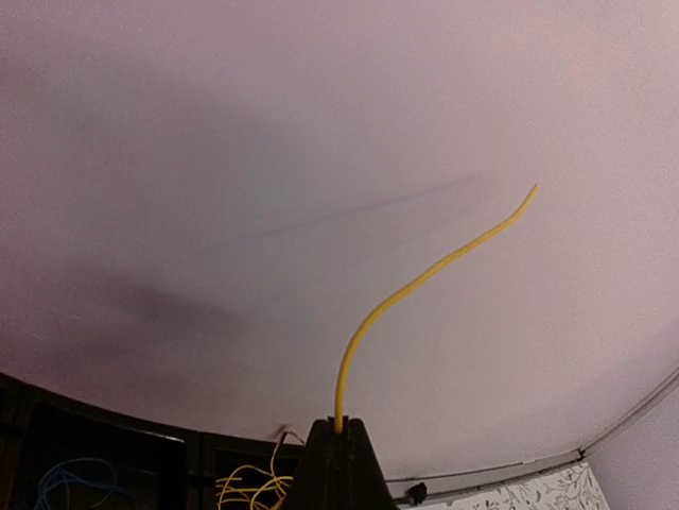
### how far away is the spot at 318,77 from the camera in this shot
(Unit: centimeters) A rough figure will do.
Roughly 10 cm.

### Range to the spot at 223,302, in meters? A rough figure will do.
Roughly 0.15 m.

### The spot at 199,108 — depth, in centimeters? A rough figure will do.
Roughly 10 cm.

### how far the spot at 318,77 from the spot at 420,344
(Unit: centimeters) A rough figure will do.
Roughly 15 cm.

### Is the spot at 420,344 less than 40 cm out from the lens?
Yes.

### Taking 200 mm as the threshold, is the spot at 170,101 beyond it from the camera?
No.

